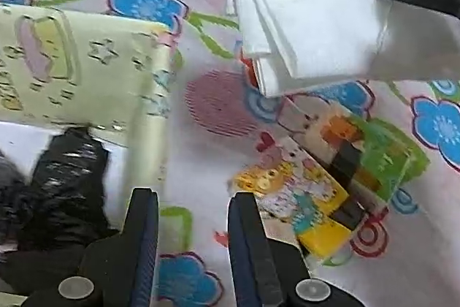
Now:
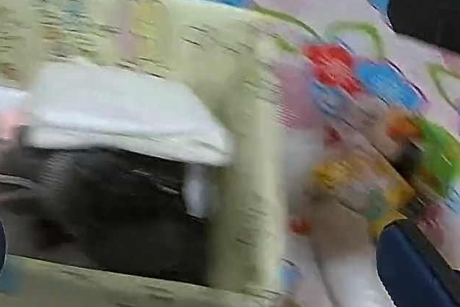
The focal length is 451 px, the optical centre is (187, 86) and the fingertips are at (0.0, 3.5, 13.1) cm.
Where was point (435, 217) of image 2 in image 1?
[381, 221]
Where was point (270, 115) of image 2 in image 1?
[153, 127]
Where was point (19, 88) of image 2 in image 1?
out of view
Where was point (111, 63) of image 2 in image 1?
[22, 83]
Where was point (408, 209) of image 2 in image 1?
[341, 214]
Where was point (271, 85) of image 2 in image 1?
[156, 96]
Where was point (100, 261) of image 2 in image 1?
[6, 279]
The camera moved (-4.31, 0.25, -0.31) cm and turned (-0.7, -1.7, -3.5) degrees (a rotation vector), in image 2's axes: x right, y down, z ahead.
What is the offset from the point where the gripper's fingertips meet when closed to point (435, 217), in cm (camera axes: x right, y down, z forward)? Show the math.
Same point in image 1: (381, 221)
Lens distortion: too large to triangulate
Depth by eye ≈ 27.3 cm
Right of the camera ≈ 17.5 cm
Down from the camera ≈ 9.2 cm
Offset = (right, down, depth) - fingertips = (17.5, 9.2, 27.3) - (0.0, 3.5, 13.1) = (17.5, 5.7, 14.2) cm
Between the fingers? no
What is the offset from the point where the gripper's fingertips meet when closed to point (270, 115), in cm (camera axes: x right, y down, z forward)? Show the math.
Same point in image 1: (153, 127)
Lens distortion: small
With the camera's turn undone = (153, 127) rotated by (0.7, 1.7, 3.5) degrees = (164, 120)
Shift in x = 164 - 270 = -106 px
Pixels from centre = 164 - 187 = -23 px
Depth = (focal length × move right - pixels from centre × move ahead) / shift = (451 × (-4.31) - (-23) × (-0.31)) / (-106) = (-1943.81 - 7.13) / (-106) = -1950.94 / (-106) = 18.4 cm
Right of the camera = (x - centre x) × depth / focal length = (270 - 187) × 18.4 / 451 = 3.4 cm
Down from the camera = (y - centre y) × depth / focal length = (115 - 86) × 18.4 / 451 = 1.2 cm
Offset = (right, down, depth) - fingertips = (3.4, 1.2, 18.4) - (0.0, 3.5, 13.1) = (3.4, -2.3, 5.3) cm
Between the fingers? no
